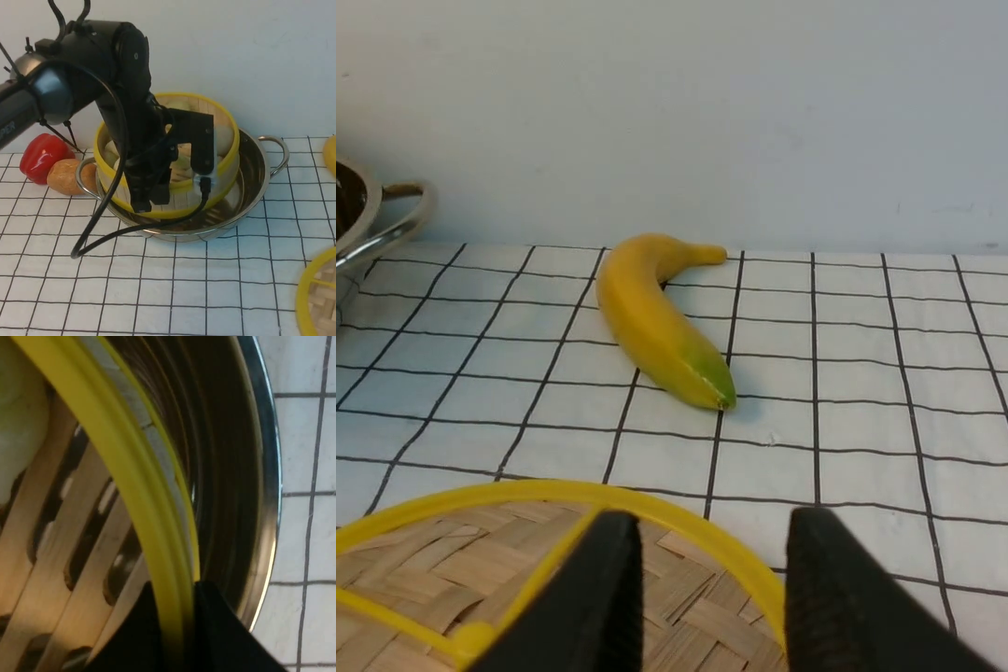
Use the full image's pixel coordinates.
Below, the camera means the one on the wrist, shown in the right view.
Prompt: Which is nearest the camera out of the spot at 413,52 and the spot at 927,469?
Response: spot at 927,469

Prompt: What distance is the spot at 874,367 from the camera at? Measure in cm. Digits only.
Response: 45.3

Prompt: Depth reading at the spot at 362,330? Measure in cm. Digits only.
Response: 49.0

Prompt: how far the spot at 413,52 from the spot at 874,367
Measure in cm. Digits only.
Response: 33.3

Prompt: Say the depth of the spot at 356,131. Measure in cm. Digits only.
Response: 55.3

